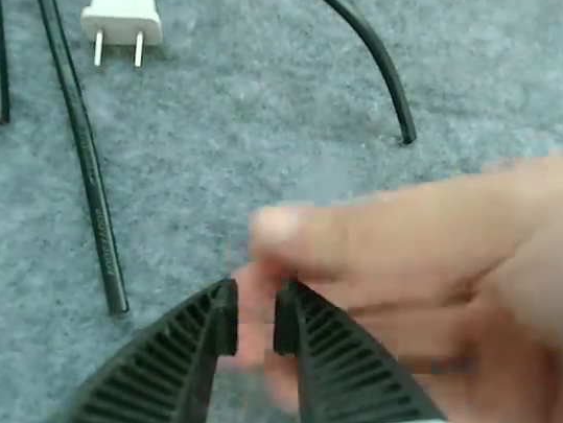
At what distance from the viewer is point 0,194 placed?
0.137 meters

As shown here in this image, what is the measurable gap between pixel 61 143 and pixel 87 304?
1.96 inches

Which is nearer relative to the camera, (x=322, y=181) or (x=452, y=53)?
(x=322, y=181)

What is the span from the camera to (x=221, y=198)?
148 millimetres

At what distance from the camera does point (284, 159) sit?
0.509ft

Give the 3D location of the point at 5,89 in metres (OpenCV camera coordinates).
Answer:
(-0.084, -0.037, 0.143)

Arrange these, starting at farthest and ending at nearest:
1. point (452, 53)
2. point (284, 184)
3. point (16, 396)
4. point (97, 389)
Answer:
1. point (452, 53)
2. point (284, 184)
3. point (16, 396)
4. point (97, 389)

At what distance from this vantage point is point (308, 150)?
0.517ft

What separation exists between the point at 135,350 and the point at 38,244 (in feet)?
0.205

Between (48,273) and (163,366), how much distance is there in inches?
2.47

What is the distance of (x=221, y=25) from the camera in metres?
0.165

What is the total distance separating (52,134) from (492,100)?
0.502 feet

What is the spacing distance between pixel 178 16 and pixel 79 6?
3.2 centimetres

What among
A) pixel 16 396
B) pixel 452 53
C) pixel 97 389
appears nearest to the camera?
pixel 97 389

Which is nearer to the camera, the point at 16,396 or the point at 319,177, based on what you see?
the point at 16,396

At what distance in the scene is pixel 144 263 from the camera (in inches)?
5.47

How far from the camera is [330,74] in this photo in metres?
0.167

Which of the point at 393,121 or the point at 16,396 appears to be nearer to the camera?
the point at 16,396

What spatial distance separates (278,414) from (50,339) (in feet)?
0.219

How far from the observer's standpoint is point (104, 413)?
0.080 m

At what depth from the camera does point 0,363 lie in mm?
126

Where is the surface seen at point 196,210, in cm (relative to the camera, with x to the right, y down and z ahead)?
(-2.6, 0.0, 14.5)

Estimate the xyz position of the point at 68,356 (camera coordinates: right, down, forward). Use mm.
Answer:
(-59, 40, 130)
